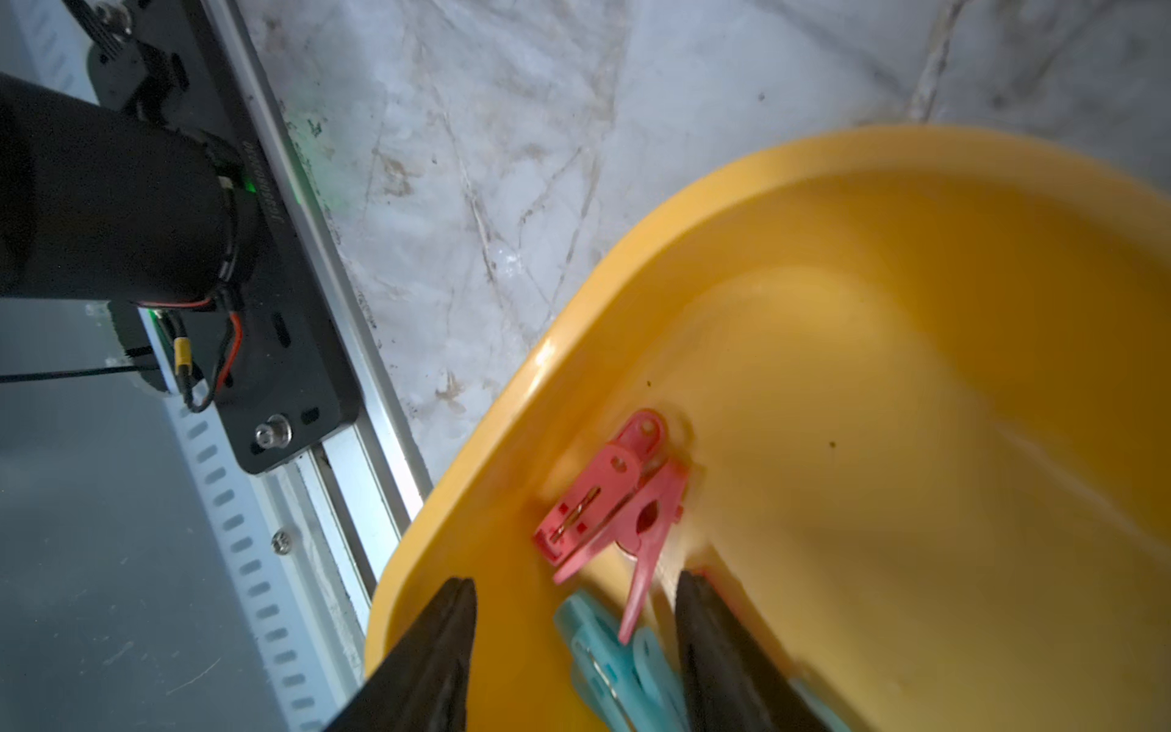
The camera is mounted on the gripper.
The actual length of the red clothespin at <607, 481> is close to 5.7cm.
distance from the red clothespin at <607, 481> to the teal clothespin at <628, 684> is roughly 5.7cm
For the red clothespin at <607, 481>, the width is 1.5cm.
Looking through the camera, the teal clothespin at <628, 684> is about 12.4cm away.
